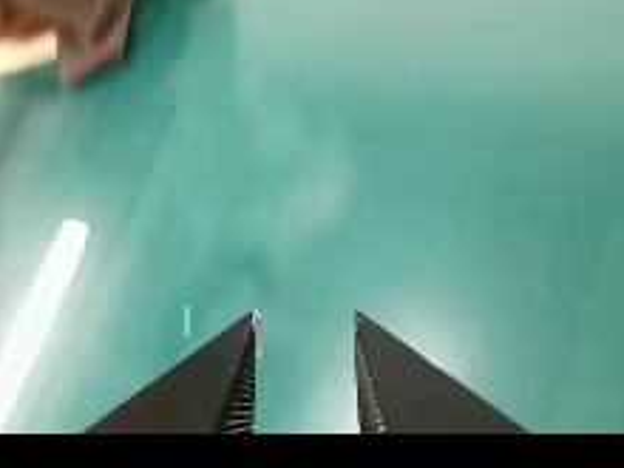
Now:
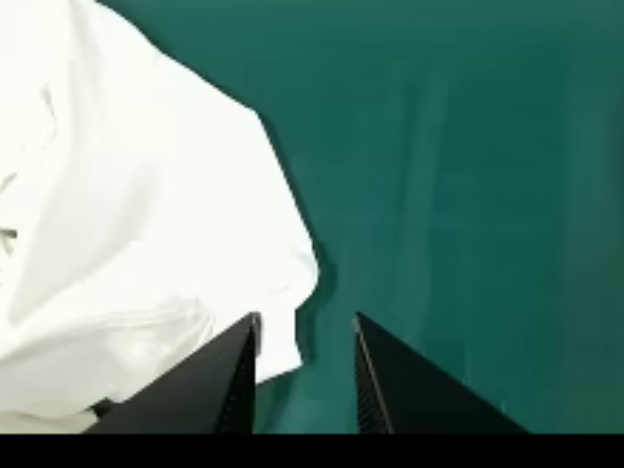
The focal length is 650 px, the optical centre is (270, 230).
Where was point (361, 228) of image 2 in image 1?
out of view
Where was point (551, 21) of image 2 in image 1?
out of view
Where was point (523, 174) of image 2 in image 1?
out of view
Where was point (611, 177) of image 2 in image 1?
out of view
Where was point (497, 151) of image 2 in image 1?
out of view
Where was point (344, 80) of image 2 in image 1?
out of view
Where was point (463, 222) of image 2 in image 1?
out of view
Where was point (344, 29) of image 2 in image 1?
out of view
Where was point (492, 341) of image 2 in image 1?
out of view
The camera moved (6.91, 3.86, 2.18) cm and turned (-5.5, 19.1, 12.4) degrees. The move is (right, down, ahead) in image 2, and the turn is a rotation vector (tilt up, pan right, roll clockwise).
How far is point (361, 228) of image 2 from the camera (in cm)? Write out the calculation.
In image 1: out of view, so can't triangulate
Depth by eye ≈ 36.1 cm
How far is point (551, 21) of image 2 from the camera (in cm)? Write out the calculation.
In image 1: out of view, so can't triangulate
Depth by eye ≈ 35.9 cm
